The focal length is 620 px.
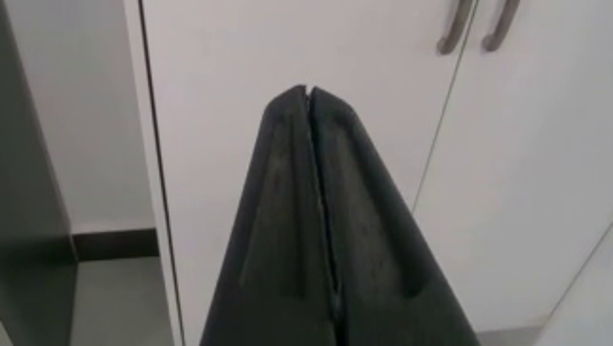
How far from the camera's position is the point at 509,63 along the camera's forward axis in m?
0.477

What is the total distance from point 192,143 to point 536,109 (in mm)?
280

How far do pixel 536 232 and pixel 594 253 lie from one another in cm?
8.2

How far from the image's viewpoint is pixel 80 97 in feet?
2.364

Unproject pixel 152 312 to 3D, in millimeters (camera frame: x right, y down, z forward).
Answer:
(-222, 200, 893)

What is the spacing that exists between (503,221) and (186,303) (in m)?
0.325

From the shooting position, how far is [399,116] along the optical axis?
49.3cm

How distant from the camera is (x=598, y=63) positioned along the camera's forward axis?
0.494 meters

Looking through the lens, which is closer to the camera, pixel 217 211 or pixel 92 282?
pixel 217 211

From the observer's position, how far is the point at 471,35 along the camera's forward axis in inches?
17.68

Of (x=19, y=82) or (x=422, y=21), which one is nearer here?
(x=422, y=21)

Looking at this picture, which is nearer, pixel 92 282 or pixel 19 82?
pixel 19 82

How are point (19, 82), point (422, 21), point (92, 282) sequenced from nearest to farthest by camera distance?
point (422, 21) < point (19, 82) < point (92, 282)

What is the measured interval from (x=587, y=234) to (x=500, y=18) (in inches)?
13.06

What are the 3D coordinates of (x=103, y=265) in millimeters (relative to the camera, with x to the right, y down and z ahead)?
(-310, 140, 933)

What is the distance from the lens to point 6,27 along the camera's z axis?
622 mm

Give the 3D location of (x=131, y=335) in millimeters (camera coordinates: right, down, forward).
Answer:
(-246, 227, 869)

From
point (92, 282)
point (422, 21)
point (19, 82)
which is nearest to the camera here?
point (422, 21)

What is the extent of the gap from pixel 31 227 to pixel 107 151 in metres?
0.144

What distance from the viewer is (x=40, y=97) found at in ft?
2.330

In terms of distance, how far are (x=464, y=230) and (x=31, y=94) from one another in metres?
0.508

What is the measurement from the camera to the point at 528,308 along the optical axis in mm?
781

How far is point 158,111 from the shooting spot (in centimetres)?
44.2
